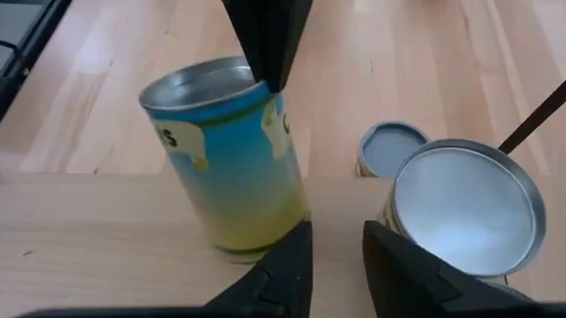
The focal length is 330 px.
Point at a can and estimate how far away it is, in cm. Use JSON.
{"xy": [217, 115], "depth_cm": 13.8}
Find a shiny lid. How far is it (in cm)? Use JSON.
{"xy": [470, 209], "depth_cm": 15.1}
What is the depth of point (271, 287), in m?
0.063
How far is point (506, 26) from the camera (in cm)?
40.7
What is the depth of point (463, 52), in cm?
38.7
